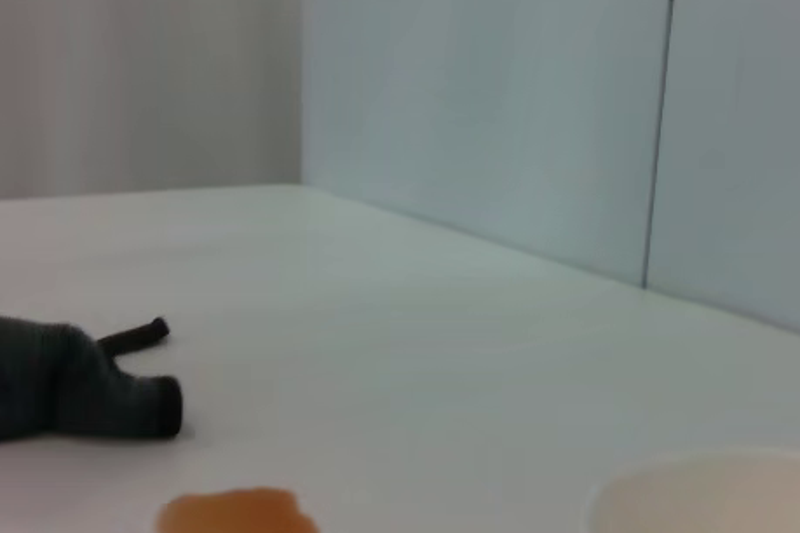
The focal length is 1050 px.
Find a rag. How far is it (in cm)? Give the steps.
Pixel: (47, 378)
Endpoints: (63, 324), (63, 436)
Size in the image = 436 - 324 = 112 px
True size ≈ 4.0 cm
Distance = focal length * true size / size in the image = 1050 * 4.0 / 112 = 37.5 cm
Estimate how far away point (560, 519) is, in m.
0.348
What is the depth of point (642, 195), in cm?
64.2
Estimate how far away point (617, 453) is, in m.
0.405
